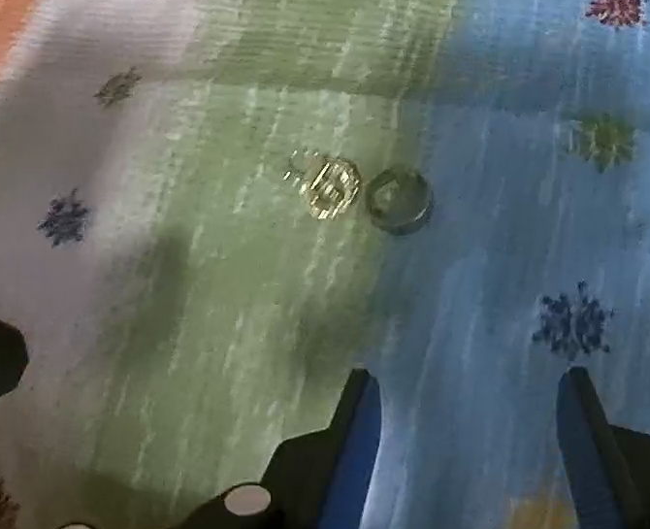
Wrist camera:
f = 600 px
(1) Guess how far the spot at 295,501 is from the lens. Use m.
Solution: 0.084 metres.
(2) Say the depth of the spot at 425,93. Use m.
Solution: 0.192 metres.
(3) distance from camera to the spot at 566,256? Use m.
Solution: 0.164 metres.
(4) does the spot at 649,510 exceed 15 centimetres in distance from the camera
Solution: No.
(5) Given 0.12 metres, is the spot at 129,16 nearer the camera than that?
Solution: No.
